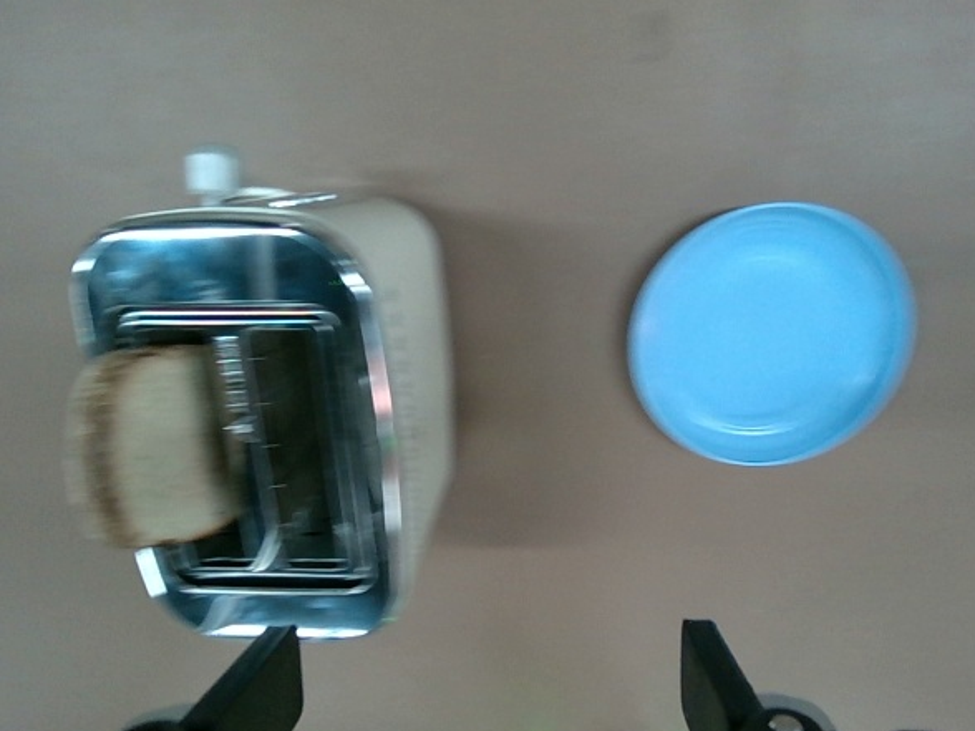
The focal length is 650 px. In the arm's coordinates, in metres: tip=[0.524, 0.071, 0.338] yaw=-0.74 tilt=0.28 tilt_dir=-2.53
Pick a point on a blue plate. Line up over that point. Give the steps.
Blue plate: pixel (771, 325)
Where the gripper would land: (549, 309)
Error right in the picture: about 0.167 m
Error up in the picture: about -0.010 m
Picture right, in the arm's axes = (cos(yaw), sin(yaw)) = (cos(-0.74), sin(-0.74)) = (0.738, -0.674)
Picture up, in the arm's axes = (-sin(yaw), cos(yaw)) = (0.674, 0.738)
Move = error right * picture right + error up * picture up = 0.167 * (0.738, -0.674) + (-0.010) * (0.674, 0.738) = (0.117, -0.120) m
Target = tip + move = (0.524, 0.071) + (0.117, -0.120) = (0.641, -0.049) m
Length of the move = sqrt(0.117^2 + (-0.120)^2) = 0.168 m
Lined up before moving (within 0.02 m)? 0.168 >= 0.02, so no
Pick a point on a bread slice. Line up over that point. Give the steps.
Bread slice: pixel (153, 474)
Where the gripper would land: (549, 309)
Error right in the picture: about -0.182 m
Error up in the picture: about -0.027 m
Picture right, in the arm's axes = (cos(yaw), sin(yaw)) = (cos(-0.74), sin(-0.74)) = (0.738, -0.674)
Picture up, in the arm's axes = (-sin(yaw), cos(yaw)) = (0.674, 0.738)
Move = error right * picture right + error up * picture up = -0.182 * (0.738, -0.674) + (-0.027) * (0.674, 0.738) = (-0.153, 0.103) m
Target = tip + move = (0.524, 0.071) + (-0.153, 0.103) = (0.371, 0.174) m
Length of the move = sqrt((-0.153)^2 + 0.103^2) = 0.184 m
Lined up before moving (within 0.02 m)? 0.184 >= 0.02, so no
